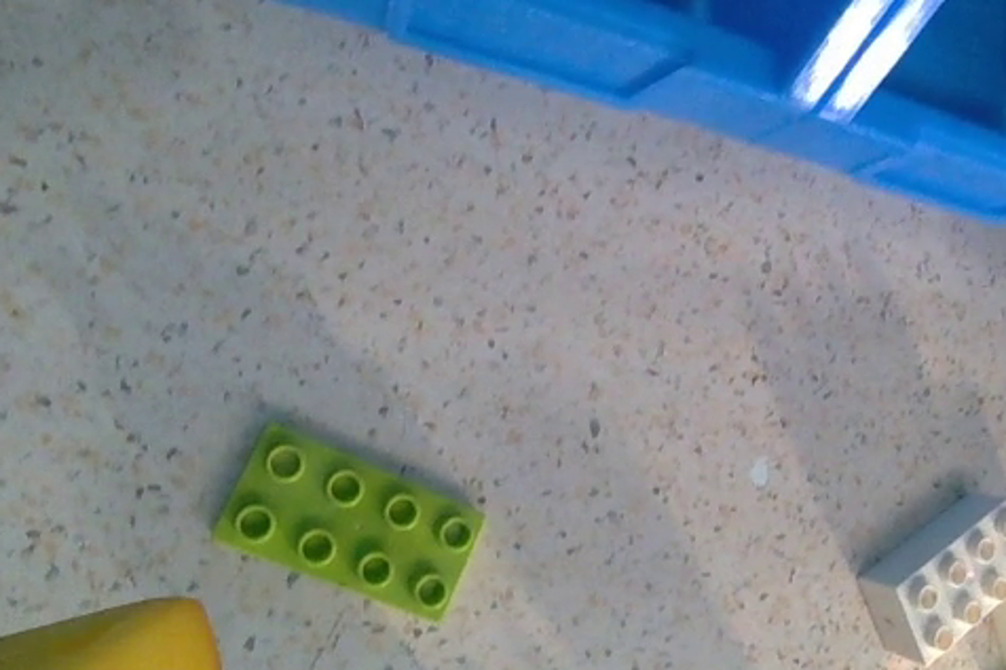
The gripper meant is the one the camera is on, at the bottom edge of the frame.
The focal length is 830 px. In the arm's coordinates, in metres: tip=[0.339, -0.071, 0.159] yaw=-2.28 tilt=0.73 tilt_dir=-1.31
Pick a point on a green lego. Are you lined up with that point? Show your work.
Green lego: at (309, 506)
Going straight down, the gripper lands at: (384, 525)
Gap right in the picture ~ -0.019 m
Gap up in the picture ~ 0.005 m
Picture right, in the arm's axes = (cos(yaw), sin(yaw)) = (cos(-2.28), sin(-2.28)) = (-0.651, -0.759)
Picture up, in the arm's axes = (-sin(yaw), cos(yaw)) = (0.759, -0.651)
Move = gap right * picture right + gap up * picture up = -0.019 * (-0.651, -0.759) + 0.005 * (0.759, -0.651) = (0.016, 0.011) m
Target = tip + move = (0.339, -0.071) + (0.016, 0.011) = (0.355, -0.060) m
Length of the move = sqrt(0.016**2 + 0.011**2) = 0.019 m
Lined up (within 0.02 m)? 0.019 < 0.02, so yes
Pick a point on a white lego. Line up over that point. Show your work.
White lego: at (939, 584)
Going straight down, the gripper lands at: (384, 525)
Gap right in the picture ~ 0.189 m
Gap up in the picture ~ -0.028 m
Picture right, in the arm's axes = (cos(yaw), sin(yaw)) = (cos(-2.28), sin(-2.28)) = (-0.651, -0.759)
Picture up, in the arm's axes = (-sin(yaw), cos(yaw)) = (0.759, -0.651)
Move = gap right * picture right + gap up * picture up = 0.189 * (-0.651, -0.759) + (-0.028) * (0.759, -0.651) = (-0.144, -0.125) m
Target = tip + move = (0.339, -0.071) + (-0.144, -0.125) = (0.195, -0.196) m
Length of the move = sqrt((-0.144)**2 + (-0.125)**2) = 0.191 m
Already lined up (within 0.02 m)? 0.191 >= 0.02, so no
